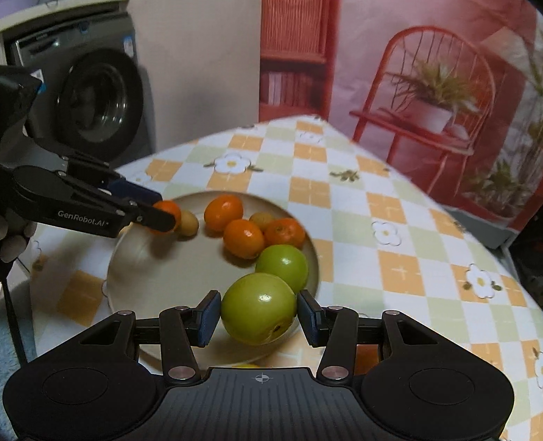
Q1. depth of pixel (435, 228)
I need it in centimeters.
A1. 32 cm.

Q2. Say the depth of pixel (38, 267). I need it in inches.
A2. 9 in.

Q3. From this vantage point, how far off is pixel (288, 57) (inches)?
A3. 25 in.

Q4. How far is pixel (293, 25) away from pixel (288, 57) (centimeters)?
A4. 10 cm.

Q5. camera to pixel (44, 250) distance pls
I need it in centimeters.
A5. 24 cm.

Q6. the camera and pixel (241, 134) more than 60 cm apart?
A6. Nope.

